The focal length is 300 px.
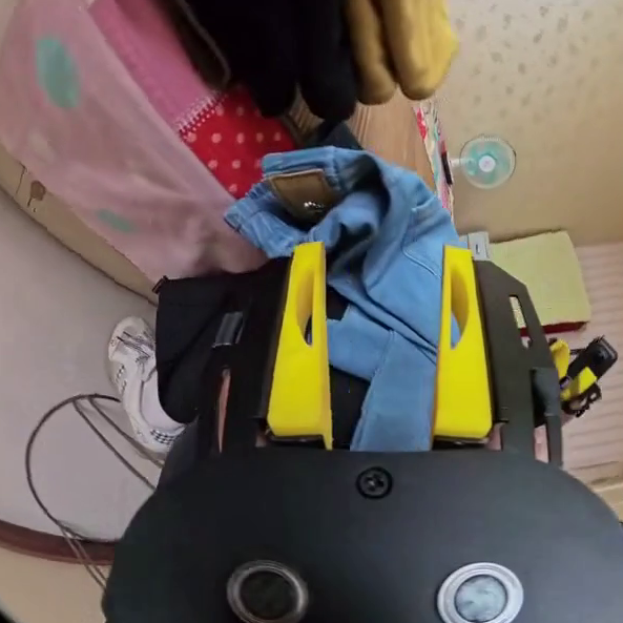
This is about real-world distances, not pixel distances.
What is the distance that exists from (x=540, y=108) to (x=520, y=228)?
5.474 ft

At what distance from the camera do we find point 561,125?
4.898 ft

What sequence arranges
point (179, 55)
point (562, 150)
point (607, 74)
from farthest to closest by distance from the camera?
point (562, 150) > point (607, 74) > point (179, 55)

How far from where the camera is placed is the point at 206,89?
0.740ft

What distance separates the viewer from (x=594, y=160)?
5.359 ft

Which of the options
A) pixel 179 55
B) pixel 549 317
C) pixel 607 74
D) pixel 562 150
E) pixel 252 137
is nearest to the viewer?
pixel 179 55

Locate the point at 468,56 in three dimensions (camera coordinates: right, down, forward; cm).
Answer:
(96.6, -170.7, 130.1)

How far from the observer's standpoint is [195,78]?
0.697 feet

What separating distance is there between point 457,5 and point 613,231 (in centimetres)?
340.1

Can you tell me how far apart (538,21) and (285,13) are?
2217 mm

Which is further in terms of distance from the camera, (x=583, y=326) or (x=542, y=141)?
(x=583, y=326)

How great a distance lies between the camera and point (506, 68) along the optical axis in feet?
4.18

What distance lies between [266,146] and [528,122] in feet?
8.34

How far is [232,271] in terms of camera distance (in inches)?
17.96

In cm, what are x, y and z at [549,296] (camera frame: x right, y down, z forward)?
(257.9, -5.7, 255.8)

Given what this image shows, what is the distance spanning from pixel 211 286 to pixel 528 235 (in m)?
3.75

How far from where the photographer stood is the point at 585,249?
2689 millimetres

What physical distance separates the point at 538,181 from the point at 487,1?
1.85 m

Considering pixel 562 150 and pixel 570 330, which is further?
pixel 570 330

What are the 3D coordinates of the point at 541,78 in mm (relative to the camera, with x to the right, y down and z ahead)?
(1565, -1639, 1217)

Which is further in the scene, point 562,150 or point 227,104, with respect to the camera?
point 562,150

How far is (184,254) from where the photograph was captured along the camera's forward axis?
0.44 metres

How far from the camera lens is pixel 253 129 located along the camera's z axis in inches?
11.00
